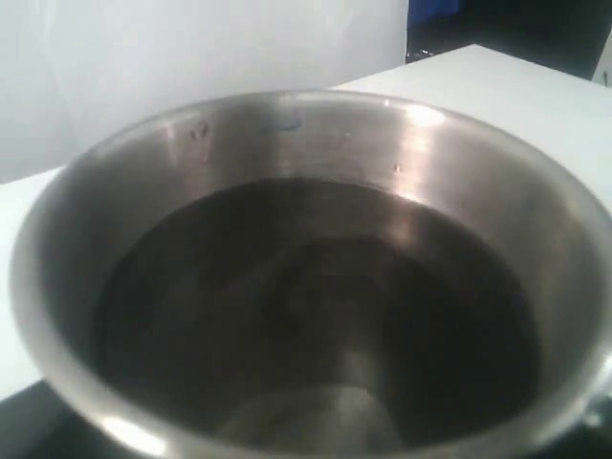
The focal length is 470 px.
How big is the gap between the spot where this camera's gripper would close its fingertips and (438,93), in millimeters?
475

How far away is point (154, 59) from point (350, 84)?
0.758 feet

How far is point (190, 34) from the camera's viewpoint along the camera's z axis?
430mm

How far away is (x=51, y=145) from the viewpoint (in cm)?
40.9

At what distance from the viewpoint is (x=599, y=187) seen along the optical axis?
14.82 inches

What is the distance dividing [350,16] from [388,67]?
10.4cm

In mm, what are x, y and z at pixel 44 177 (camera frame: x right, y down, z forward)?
(-218, -26, 399)

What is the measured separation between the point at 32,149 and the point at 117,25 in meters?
0.127

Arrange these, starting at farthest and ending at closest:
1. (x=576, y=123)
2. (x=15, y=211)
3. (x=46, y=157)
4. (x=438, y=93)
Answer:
(x=438, y=93)
(x=576, y=123)
(x=46, y=157)
(x=15, y=211)

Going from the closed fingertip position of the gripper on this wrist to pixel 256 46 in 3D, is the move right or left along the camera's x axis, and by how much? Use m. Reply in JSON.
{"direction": "left", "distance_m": 0.050}

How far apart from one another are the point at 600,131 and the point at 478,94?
0.130 m

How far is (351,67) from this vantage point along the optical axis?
56.8 cm

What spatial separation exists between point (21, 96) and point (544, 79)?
21.77 inches

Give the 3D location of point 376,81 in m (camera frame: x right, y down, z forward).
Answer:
(0.087, -0.154, 0.572)

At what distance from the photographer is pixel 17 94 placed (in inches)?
14.77

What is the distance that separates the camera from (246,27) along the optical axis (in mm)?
459

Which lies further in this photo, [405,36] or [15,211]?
[405,36]

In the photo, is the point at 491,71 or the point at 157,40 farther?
the point at 491,71

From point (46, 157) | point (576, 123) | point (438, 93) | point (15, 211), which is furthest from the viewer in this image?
point (438, 93)

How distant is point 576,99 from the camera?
0.519 metres

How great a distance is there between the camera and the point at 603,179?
38.6cm

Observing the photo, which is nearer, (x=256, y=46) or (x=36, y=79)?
(x=36, y=79)

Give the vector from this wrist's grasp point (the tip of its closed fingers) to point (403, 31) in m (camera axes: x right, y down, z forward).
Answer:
(0.121, -0.253, 0.470)

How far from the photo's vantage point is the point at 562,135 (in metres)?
0.451

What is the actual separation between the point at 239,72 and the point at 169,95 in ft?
0.249

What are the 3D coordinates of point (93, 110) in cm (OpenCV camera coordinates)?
(-18.5, -8.6, 41.4)
